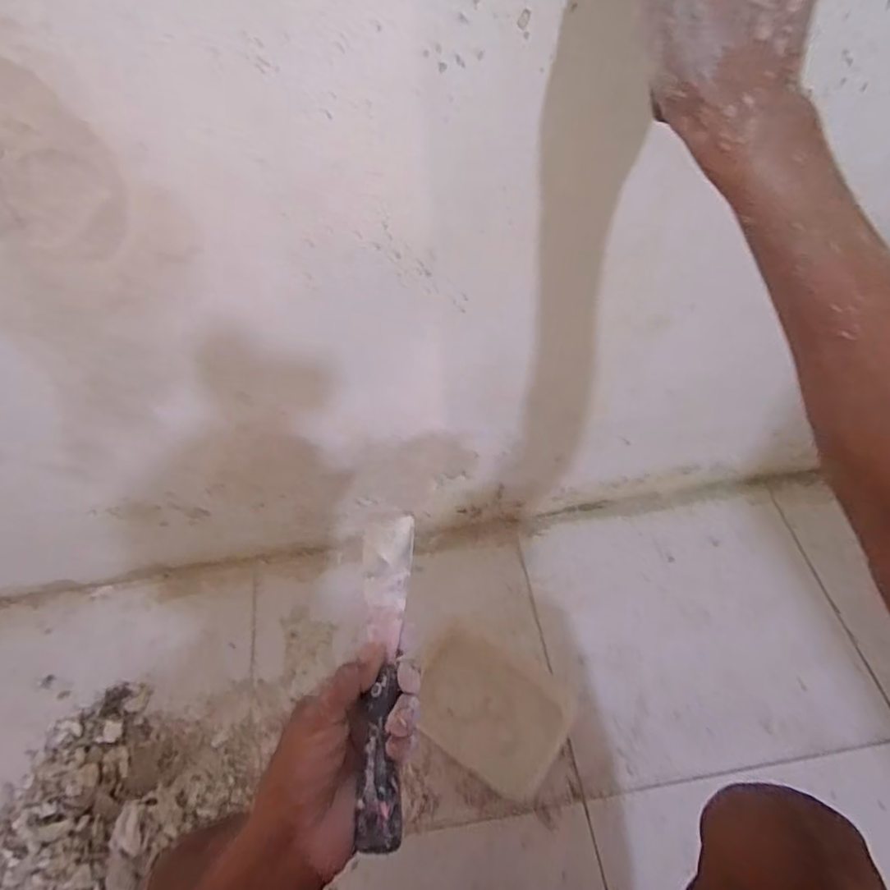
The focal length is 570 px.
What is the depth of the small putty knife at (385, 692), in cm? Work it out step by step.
Edges: (389, 520), (377, 854)
True size across the view ~ 22.0 cm
Size in the image = sqrt((389 - 377)**2 + (854 - 520)**2) = 334 px
Depth = focal length * true size / size in the image = 570 * 22.0 / 334 = 37.5 cm
